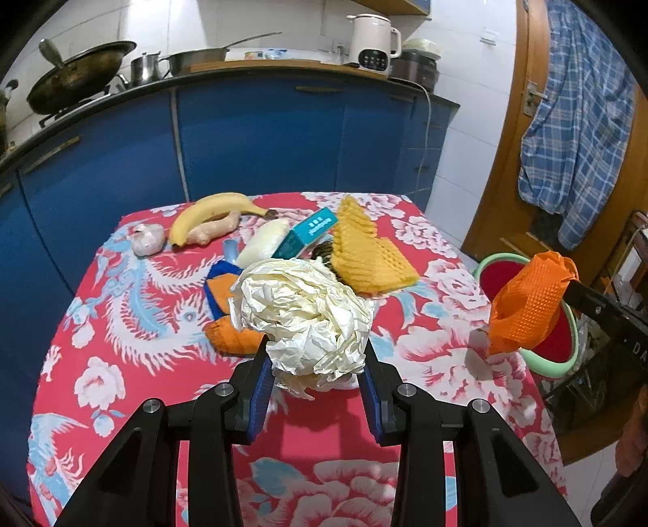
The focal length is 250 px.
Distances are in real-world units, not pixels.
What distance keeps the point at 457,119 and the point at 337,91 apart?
83.1 cm

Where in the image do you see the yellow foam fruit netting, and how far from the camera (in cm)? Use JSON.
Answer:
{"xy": [365, 251], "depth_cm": 23.5}

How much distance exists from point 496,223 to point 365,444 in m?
1.306

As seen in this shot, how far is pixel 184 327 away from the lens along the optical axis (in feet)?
0.713

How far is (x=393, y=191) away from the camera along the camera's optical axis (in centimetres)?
103.5

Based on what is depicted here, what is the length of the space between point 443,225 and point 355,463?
1.458 metres

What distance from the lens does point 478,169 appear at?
1.011 metres

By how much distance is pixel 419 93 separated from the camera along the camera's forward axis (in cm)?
73.2

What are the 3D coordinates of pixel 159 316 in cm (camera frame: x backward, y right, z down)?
(-22.3, -16.7, 4.1)

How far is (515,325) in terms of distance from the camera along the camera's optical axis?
143mm

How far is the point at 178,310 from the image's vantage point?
23.2cm

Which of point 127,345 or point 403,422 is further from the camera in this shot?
point 127,345

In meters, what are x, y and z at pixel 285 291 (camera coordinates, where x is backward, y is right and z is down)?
(-0.098, -0.013, 0.006)

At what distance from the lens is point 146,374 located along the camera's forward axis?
6.86 inches

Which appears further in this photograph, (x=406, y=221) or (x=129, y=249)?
(x=406, y=221)

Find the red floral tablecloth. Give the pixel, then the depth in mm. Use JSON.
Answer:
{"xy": [122, 324], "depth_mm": 208}

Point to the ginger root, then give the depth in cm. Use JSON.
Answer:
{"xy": [215, 231], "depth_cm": 31.5}

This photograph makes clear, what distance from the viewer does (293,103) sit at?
51.8 cm

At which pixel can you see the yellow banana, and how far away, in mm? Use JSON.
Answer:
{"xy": [215, 211], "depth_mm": 345}

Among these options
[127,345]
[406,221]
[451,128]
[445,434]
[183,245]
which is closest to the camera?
[445,434]

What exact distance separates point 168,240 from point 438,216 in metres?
1.413

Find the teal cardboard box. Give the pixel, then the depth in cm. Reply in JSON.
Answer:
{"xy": [310, 233], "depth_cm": 20.2}

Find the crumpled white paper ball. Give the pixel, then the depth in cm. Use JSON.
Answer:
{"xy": [304, 316], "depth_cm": 9.6}
